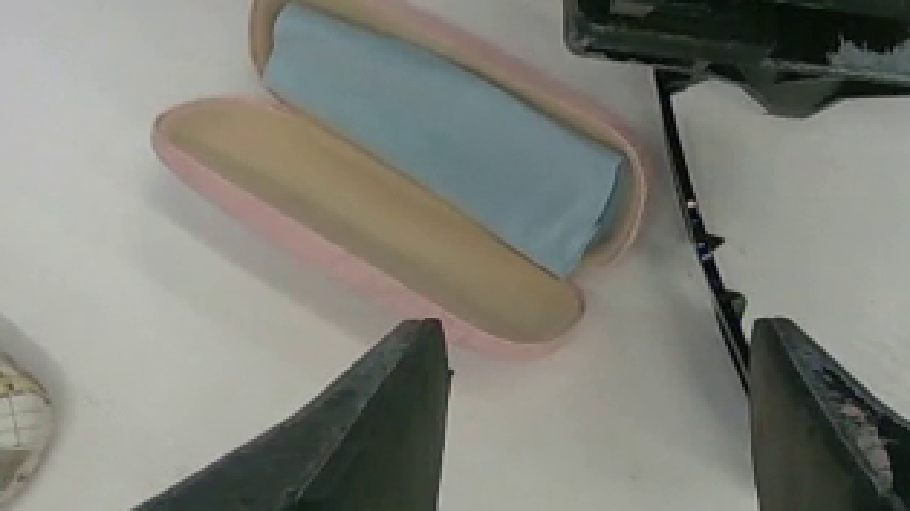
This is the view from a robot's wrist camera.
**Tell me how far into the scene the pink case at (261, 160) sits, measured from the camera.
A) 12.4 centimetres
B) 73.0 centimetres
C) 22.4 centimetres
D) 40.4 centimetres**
D)

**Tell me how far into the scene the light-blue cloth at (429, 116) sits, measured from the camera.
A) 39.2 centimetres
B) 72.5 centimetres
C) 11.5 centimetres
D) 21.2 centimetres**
A)

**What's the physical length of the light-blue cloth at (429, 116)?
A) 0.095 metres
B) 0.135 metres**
B)

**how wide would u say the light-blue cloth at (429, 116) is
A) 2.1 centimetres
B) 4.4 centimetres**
B)

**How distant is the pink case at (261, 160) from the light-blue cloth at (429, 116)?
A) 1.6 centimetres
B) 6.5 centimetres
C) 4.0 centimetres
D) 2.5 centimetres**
B)

